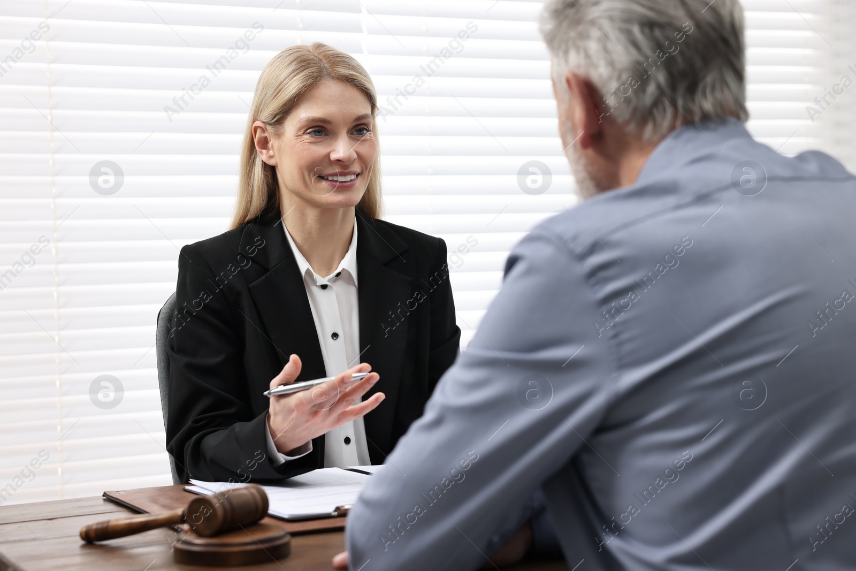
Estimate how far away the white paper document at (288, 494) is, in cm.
199.8
